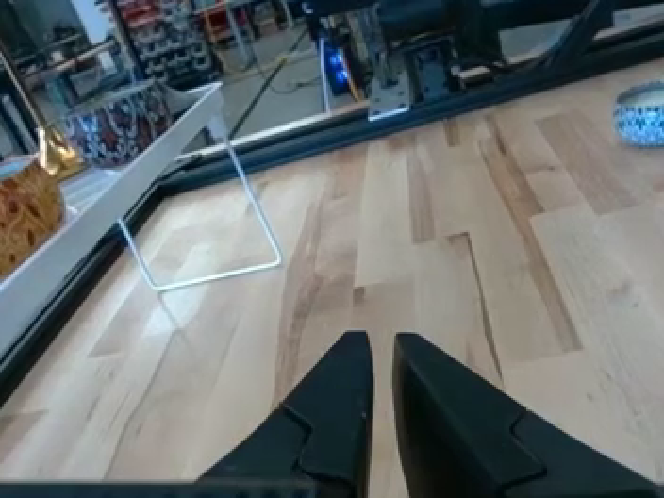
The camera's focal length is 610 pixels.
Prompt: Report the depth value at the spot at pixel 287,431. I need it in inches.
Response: 2.7

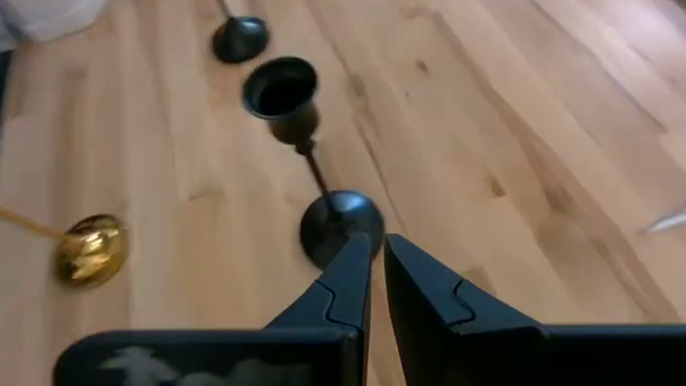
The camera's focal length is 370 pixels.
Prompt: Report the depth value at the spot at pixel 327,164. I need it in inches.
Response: 13.1

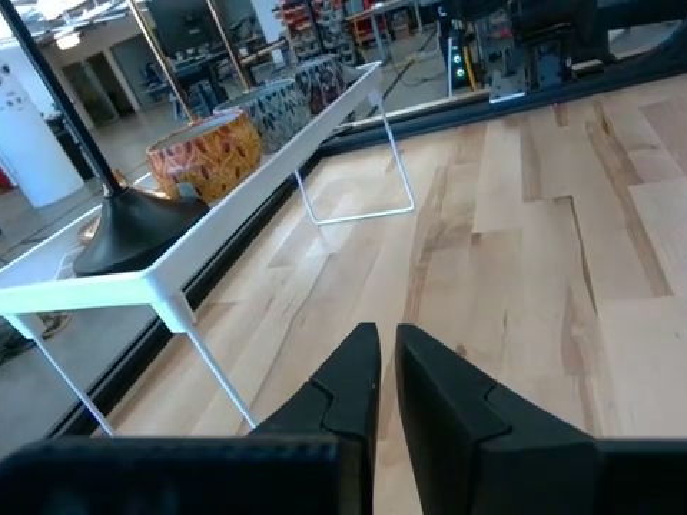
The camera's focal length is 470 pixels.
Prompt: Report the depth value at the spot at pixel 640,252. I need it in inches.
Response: 13.2

